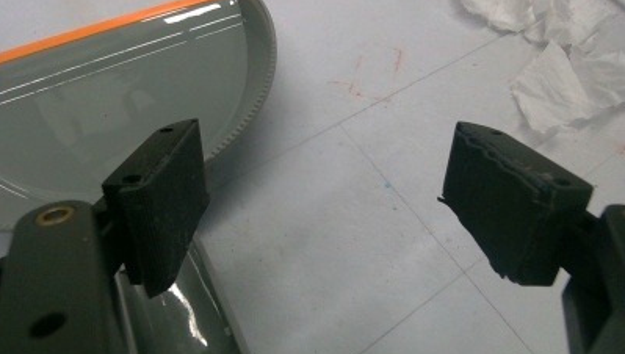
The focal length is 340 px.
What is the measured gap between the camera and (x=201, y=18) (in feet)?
0.69

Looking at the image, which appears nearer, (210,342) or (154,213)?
(154,213)

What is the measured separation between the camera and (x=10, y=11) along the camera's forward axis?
0.698ft

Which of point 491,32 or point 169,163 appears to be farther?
point 491,32

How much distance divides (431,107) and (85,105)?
19.0 centimetres

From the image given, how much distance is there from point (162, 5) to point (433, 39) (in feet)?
0.58

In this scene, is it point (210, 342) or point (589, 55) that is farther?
point (589, 55)

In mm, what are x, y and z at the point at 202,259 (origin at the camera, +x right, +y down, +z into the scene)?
(-46, 35, 142)

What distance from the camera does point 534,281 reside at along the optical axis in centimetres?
7.9

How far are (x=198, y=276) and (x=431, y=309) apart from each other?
0.10 metres

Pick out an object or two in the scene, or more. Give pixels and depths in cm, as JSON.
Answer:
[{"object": "pan", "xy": [91, 104], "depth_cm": 18.2}]

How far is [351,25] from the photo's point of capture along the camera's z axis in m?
0.22

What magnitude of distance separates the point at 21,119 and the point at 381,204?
19.3 centimetres

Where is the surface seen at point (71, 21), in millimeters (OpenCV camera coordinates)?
(-154, -99, 211)

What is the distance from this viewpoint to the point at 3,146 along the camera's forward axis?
0.17 meters

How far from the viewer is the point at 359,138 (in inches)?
7.02

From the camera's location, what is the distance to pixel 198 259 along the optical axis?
139 millimetres

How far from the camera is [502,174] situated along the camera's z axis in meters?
0.08
